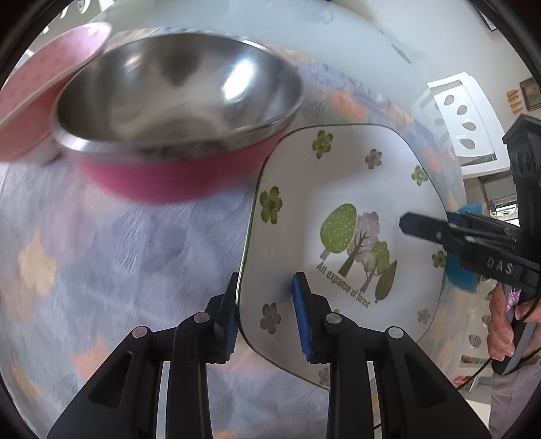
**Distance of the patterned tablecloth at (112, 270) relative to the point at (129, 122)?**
Around 3.9 inches.

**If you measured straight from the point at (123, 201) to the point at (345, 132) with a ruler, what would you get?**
Around 5.8 inches.

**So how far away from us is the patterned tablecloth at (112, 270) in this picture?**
Around 3.5 inches.

